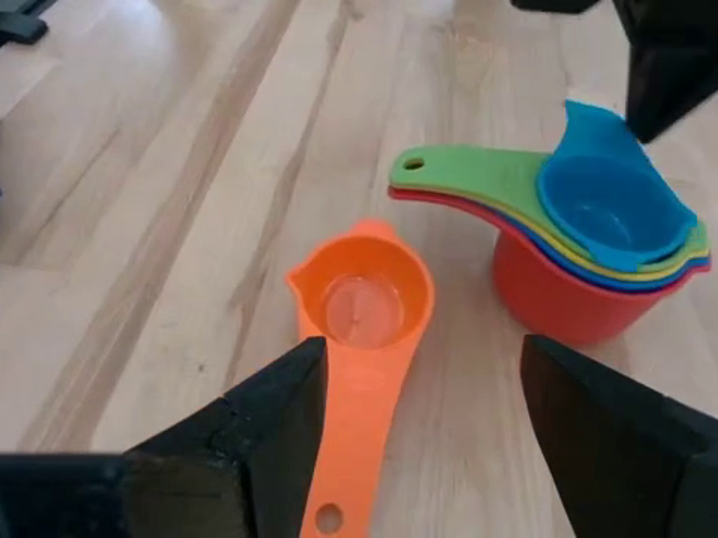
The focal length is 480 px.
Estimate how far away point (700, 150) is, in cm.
35.6
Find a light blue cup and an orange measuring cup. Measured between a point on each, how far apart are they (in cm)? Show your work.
Light blue cup: at (611, 202), depth: about 23.5 cm
Orange measuring cup: at (362, 284), depth: about 23.4 cm
Gap in the image plane: about 12.8 cm
Depth gap = 23.5 - 23.4 = 0.1 cm
Distance = sqrt(gap in the image plane^2 + depth gap^2) = sqrt(12.8^2 + 0.1^2) = 12.8 cm
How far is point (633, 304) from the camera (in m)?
0.202
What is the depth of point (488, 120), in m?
0.349
